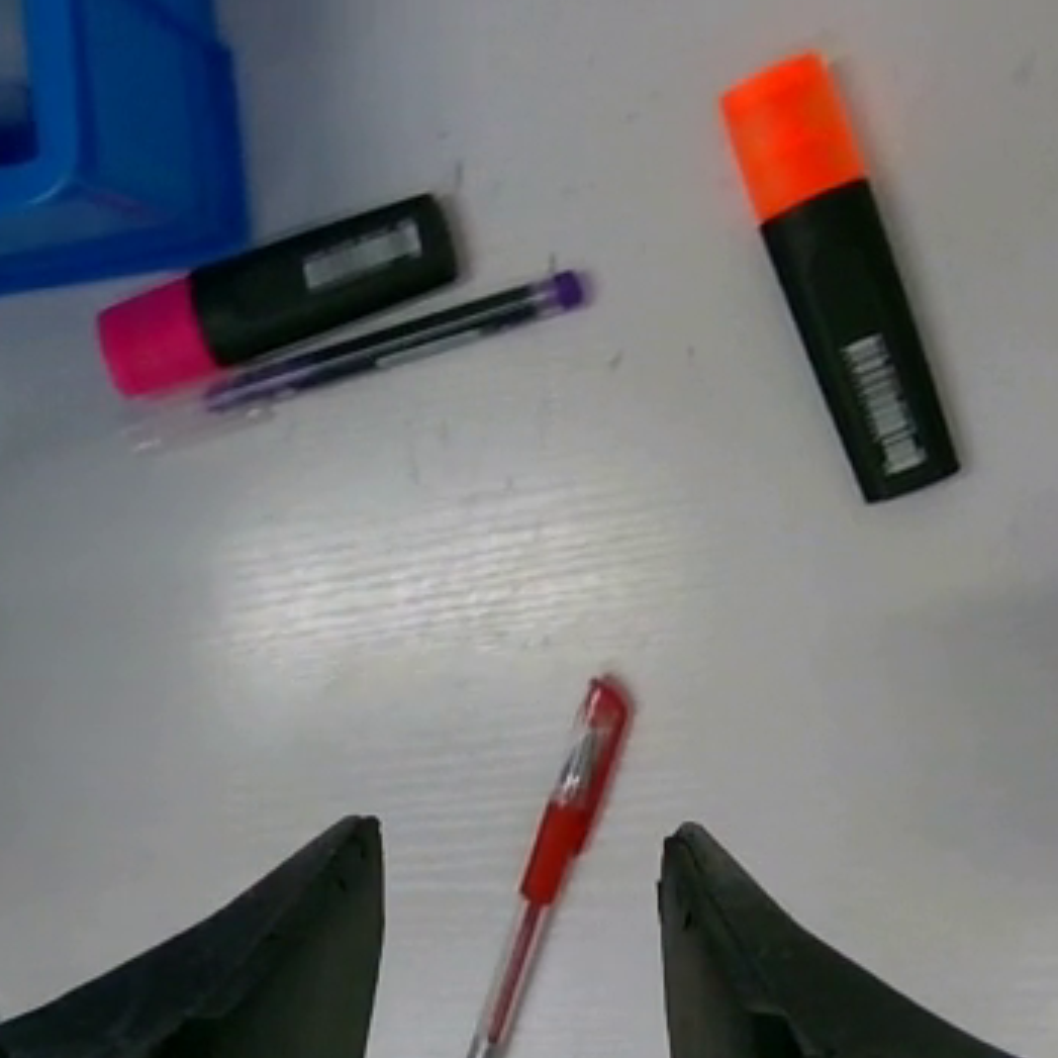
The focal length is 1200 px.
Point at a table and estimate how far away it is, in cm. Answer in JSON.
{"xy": [522, 838], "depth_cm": 34.0}
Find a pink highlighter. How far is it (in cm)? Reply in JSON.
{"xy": [283, 289], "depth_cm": 31.8}
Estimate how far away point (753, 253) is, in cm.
29.8
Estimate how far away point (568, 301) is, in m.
0.309
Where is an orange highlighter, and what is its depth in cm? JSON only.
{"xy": [844, 283], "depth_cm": 28.0}
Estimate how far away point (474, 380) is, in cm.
32.3
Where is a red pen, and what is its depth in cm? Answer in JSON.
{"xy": [538, 901], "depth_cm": 33.6}
